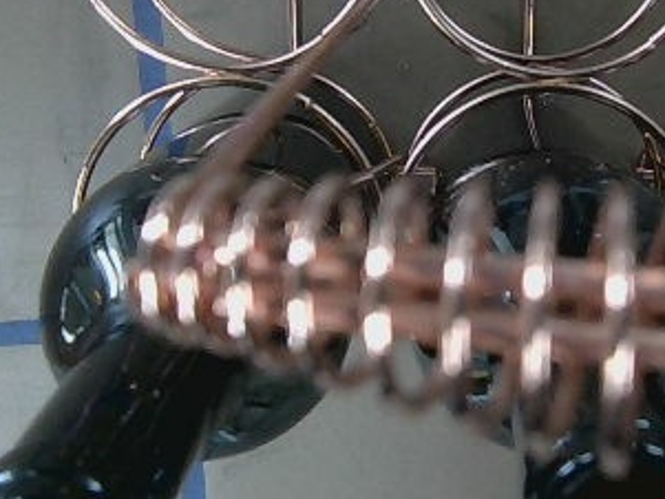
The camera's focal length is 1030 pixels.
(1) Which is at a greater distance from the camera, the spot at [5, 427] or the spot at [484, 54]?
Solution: spot at [5, 427]
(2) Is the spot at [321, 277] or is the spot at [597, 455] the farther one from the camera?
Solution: spot at [321, 277]
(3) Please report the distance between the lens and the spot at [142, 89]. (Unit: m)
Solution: 0.395
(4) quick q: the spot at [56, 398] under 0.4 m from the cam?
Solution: yep
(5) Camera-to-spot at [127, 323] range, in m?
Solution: 0.211
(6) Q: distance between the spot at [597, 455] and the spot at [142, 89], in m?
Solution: 0.286
